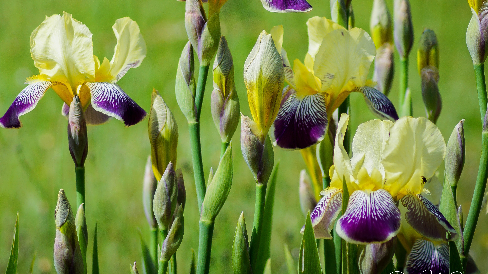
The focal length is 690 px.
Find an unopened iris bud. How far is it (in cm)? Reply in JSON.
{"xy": [224, 93], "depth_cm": 35.7}
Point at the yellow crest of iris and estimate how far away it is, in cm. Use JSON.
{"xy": [79, 58], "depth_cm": 36.3}
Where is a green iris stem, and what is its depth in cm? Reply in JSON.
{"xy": [478, 190], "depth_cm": 35.3}
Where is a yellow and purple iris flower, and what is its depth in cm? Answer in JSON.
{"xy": [389, 194], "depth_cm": 33.5}
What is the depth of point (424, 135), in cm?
33.8
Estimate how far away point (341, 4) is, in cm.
38.4
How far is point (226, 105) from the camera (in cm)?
35.5
